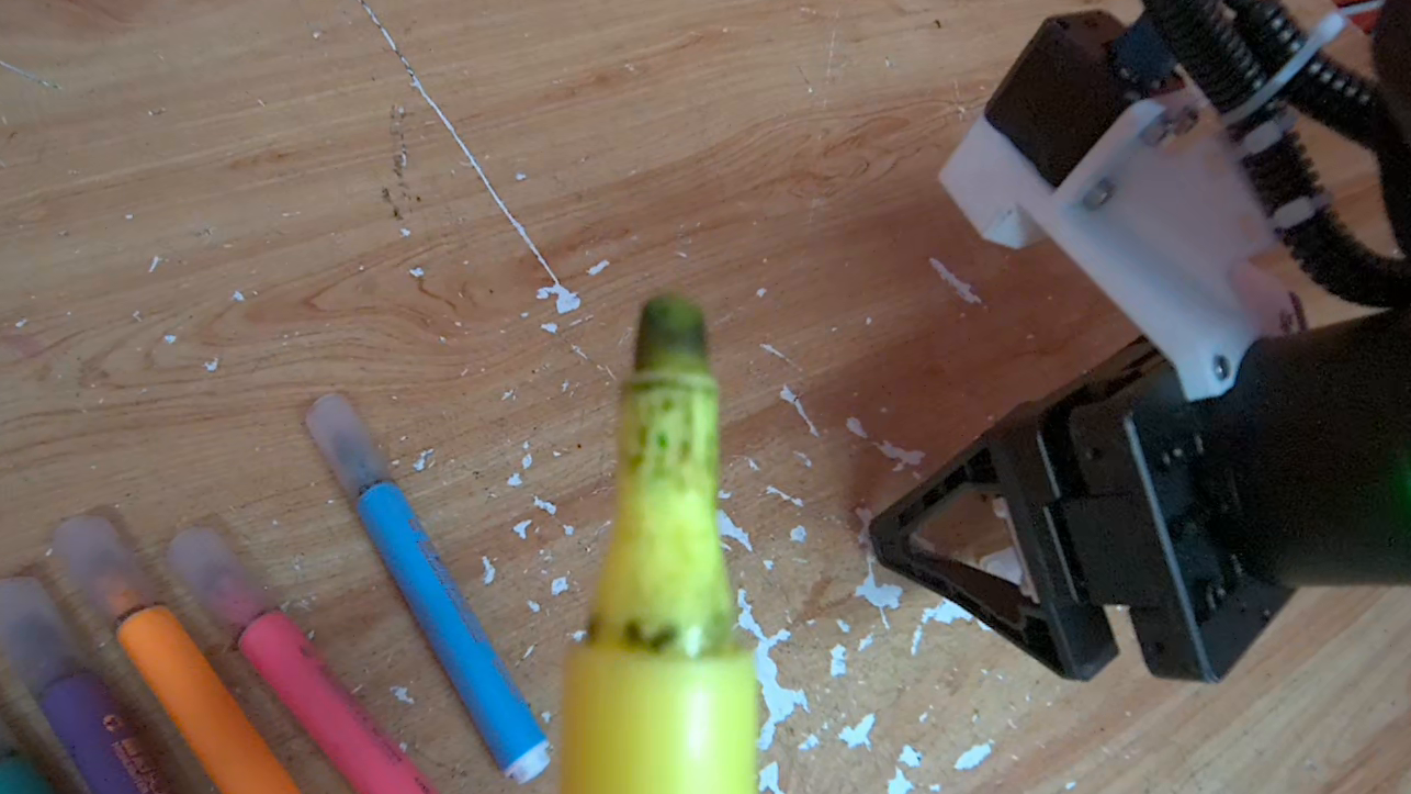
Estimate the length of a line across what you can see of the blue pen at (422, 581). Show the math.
Real span ≈ 13.8 cm
Opposite edges: (317, 402), (537, 774)
Span in pixels = √((537 − 317)² + (774 − 402)²) = 432 px
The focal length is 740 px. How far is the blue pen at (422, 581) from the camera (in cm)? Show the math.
Depth = focal length × real span / span in pixels = 740 × 13.8 / 432 = 23.6 cm
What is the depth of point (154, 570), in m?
0.23
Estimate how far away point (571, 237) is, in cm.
30.6
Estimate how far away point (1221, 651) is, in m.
0.17
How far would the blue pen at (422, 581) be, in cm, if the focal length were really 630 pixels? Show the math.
Depth = focal length × real span / span in pixels = 630 × 13.8 / 432 = 20.1 cm
